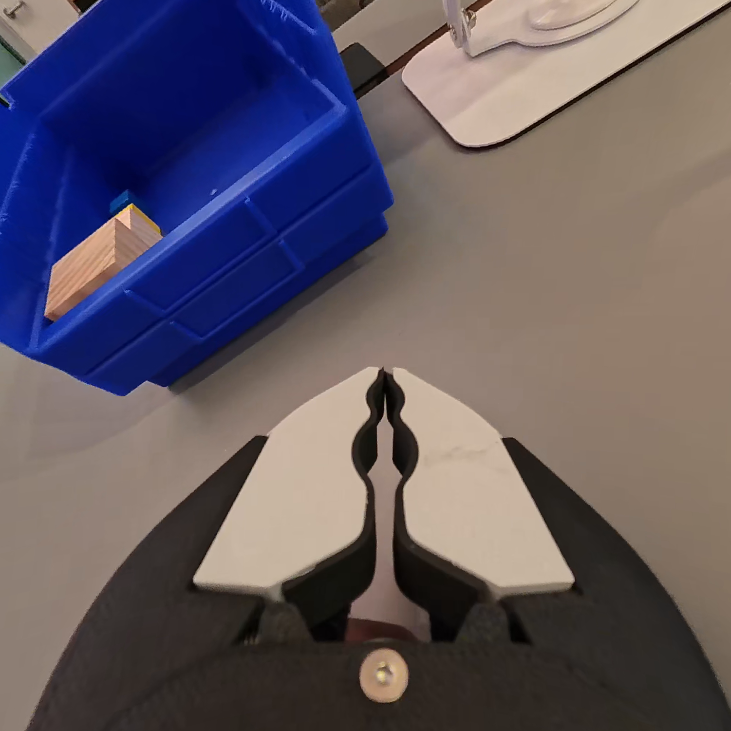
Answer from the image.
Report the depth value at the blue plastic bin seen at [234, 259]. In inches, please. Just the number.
8.5
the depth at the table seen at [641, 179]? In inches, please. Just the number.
7.6
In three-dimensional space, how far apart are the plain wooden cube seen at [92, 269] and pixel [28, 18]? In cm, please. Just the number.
407.3
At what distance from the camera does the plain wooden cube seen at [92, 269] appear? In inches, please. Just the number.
8.9
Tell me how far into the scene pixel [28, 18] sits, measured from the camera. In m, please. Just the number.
2.973
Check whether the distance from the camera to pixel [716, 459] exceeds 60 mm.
yes
